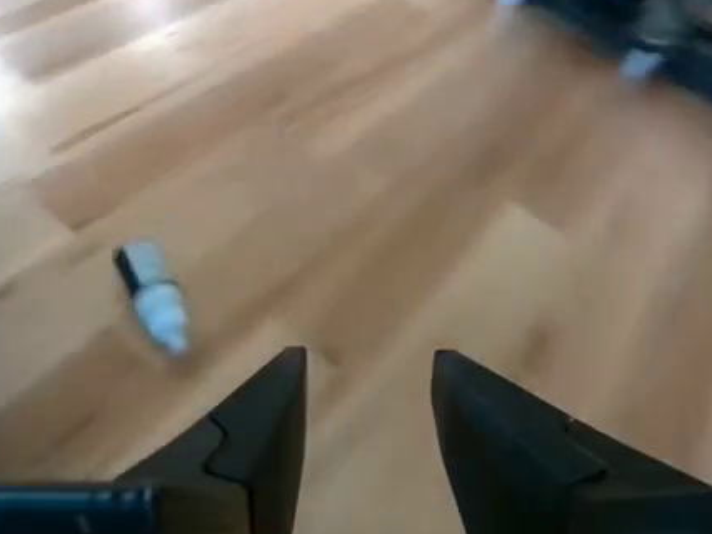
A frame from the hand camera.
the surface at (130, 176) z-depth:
0.258m.
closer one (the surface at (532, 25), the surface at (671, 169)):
The surface at (671, 169).
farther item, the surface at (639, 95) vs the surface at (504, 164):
The surface at (639, 95).
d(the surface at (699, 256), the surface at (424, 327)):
0.183m.
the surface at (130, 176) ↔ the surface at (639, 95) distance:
0.359m.
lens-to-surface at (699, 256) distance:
0.316m.
